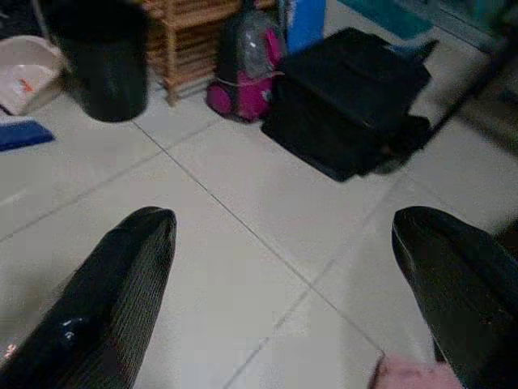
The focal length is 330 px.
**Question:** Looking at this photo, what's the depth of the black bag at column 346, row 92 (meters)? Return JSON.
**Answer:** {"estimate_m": 0.903}

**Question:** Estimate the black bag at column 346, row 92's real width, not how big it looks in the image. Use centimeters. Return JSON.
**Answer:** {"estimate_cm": 55.2}

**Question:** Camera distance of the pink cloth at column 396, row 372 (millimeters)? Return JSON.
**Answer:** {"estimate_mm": 657}

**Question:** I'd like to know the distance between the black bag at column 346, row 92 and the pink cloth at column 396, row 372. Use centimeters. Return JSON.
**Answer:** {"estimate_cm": 68.1}

